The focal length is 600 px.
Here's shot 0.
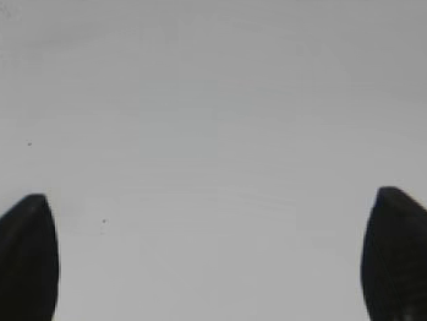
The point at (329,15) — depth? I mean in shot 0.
443 millimeters
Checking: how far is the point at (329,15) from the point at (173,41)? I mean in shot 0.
119 millimeters
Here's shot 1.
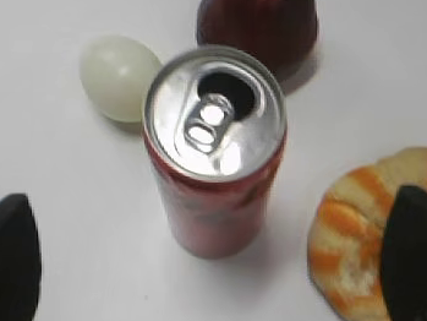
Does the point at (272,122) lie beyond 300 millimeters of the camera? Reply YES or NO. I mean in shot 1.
NO
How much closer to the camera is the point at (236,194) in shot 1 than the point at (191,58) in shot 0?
194 millimeters
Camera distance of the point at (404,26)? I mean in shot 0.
433 millimeters
